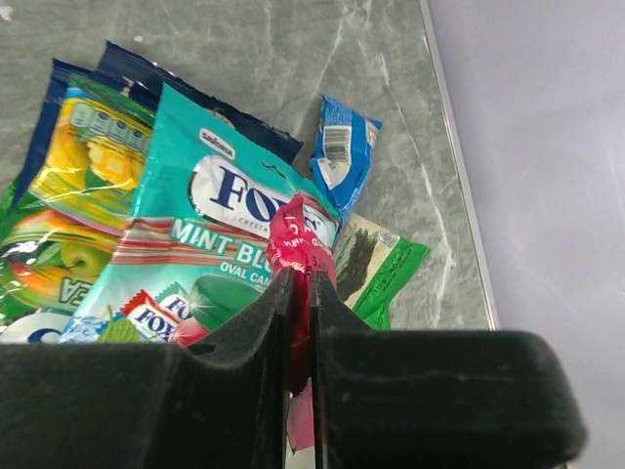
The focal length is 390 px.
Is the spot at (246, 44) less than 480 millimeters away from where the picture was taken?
Yes
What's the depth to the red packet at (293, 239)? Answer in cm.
About 14.9 centimeters from the camera.
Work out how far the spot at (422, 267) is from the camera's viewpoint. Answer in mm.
It's roughly 355 millimeters from the lens.
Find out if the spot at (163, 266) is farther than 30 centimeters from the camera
No
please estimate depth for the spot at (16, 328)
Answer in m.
The spot at (16, 328) sits about 0.166 meters away.
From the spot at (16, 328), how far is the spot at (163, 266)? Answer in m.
I get 0.066 meters.
